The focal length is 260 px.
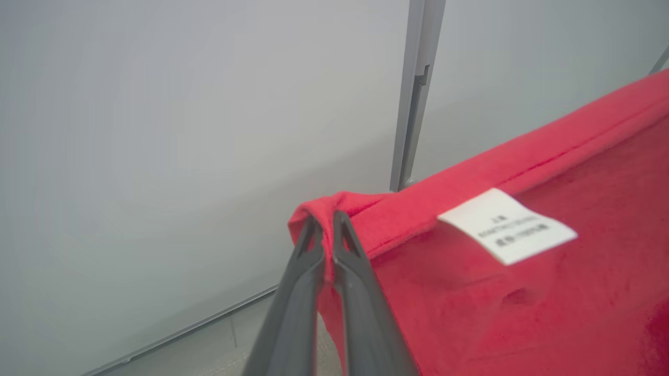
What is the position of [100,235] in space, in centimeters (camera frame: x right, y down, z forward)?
(-32.6, 7.2, 35.3)

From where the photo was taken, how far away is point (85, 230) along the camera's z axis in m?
0.339

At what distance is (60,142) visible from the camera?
268 mm

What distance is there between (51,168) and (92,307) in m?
0.283

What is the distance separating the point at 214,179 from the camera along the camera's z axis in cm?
37.8

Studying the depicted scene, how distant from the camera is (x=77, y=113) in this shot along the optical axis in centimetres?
25.9

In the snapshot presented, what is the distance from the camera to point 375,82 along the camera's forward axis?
0.394 meters

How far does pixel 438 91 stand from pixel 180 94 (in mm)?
415

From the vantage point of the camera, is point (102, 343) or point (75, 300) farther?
point (102, 343)

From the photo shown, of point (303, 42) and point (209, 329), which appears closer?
point (303, 42)

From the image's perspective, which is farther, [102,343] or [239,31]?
[102,343]

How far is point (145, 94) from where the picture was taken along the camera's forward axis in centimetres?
27.7

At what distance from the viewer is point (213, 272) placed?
0.495 meters

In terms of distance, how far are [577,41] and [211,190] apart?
0.772 metres

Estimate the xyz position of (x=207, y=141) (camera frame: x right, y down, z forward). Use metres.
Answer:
(-0.165, -0.056, 0.340)

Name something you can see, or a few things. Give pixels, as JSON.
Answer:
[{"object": "white label", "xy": [507, 225]}, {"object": "garment", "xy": [522, 314]}]

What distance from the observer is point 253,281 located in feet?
1.867

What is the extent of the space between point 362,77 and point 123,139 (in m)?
0.317
